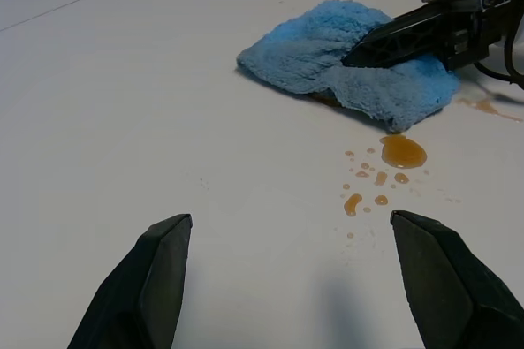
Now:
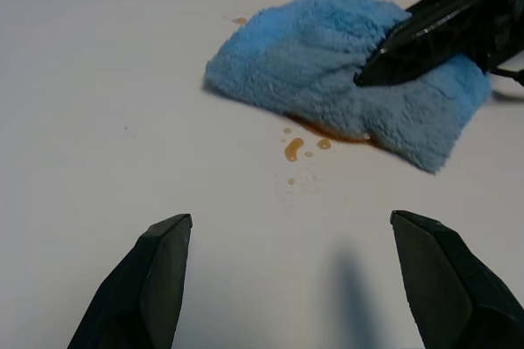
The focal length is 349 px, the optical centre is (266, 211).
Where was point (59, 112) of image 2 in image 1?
[133, 162]
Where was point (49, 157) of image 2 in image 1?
[124, 202]
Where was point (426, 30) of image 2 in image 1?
moved
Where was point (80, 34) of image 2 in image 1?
[154, 93]
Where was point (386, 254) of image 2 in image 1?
hidden
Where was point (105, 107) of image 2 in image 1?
[172, 158]
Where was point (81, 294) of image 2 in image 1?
hidden
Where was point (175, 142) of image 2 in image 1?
[232, 191]
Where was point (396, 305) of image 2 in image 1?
out of view
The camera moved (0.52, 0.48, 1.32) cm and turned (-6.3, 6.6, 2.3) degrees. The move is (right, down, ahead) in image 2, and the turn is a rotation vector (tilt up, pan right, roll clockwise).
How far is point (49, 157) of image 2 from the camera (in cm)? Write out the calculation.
Match in image 1: (124, 202)
Lens distortion: small
Without the rotation = (124, 202) rotated by (6.3, -6.6, -2.3) degrees = (72, 169)
Disparity in x = 72 - 49 = 23 px
Pixels from centre = 72 - 266 = -194 px
Depth = (focal length * move right - pixels from centre * move ahead) / disparity = (349 * 0.52 - (-194) * 1.32) / 23 = (181.48 - (-256.08)) / 23 = 437.56 / 23 = 19.0 cm
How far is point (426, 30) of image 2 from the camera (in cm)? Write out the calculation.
Match in image 1: it moved, so can't triangulate
Depth by eye ≈ 18.1 cm
